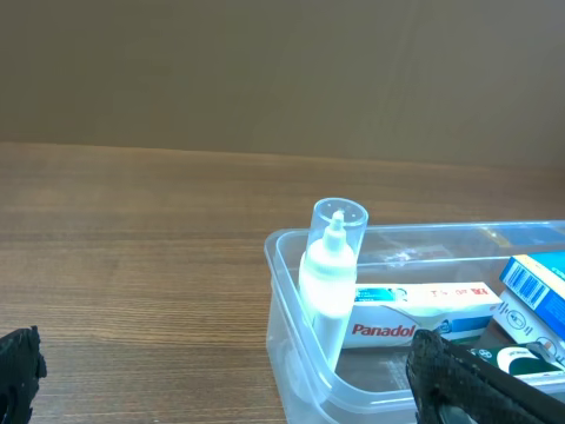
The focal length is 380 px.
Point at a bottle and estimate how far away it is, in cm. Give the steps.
Location: (339, 216)
Endpoints: (299, 277), (355, 286)
Size in the image = √((355 − 299)² + (286 − 277)²) = 57 px
Physical size ≈ 3.2 cm
Depth = focal length × physical size ÷ size in the image = 380 × 3.2 ÷ 57 = 21.3 cm
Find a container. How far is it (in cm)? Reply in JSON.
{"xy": [431, 252], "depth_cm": 31.5}
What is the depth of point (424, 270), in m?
0.314
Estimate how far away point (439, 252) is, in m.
0.315
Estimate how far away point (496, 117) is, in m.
0.598
